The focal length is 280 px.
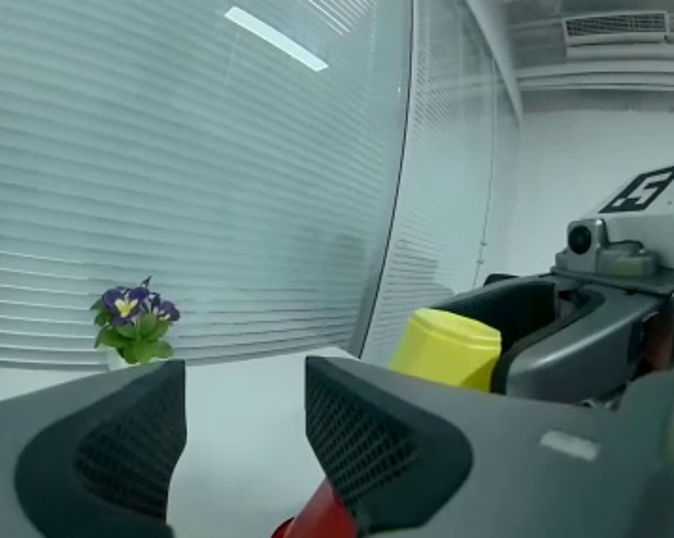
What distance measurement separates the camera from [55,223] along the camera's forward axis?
0.24 m

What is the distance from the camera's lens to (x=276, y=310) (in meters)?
0.57

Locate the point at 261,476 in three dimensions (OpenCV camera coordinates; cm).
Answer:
(-6.5, 22.4, 27.0)

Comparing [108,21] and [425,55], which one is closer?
[108,21]

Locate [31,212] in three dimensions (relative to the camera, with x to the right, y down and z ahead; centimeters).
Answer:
(-36.1, -5.5, 21.0)

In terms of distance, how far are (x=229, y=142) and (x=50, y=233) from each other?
300mm

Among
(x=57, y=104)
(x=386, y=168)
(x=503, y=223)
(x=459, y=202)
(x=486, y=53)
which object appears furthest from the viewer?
(x=503, y=223)

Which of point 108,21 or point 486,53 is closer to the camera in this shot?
point 108,21

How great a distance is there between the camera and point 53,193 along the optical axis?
22.6cm

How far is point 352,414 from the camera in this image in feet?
0.27

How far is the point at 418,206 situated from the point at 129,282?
0.85 meters

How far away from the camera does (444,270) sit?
4.131 ft

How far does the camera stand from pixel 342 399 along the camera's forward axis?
0.280 feet

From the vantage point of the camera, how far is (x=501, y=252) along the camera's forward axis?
213.5cm

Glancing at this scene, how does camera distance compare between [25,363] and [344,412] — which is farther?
[25,363]

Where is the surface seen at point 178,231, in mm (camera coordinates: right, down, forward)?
(-233, -52, 374)

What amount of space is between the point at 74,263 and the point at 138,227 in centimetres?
10.2

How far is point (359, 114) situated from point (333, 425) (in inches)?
26.52

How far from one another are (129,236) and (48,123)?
0.618 feet

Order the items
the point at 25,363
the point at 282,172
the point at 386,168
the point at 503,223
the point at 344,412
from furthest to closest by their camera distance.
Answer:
1. the point at 503,223
2. the point at 386,168
3. the point at 282,172
4. the point at 25,363
5. the point at 344,412

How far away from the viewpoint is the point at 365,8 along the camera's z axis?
564 mm

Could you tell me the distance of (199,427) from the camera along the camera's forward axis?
300mm

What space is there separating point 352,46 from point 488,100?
1342mm
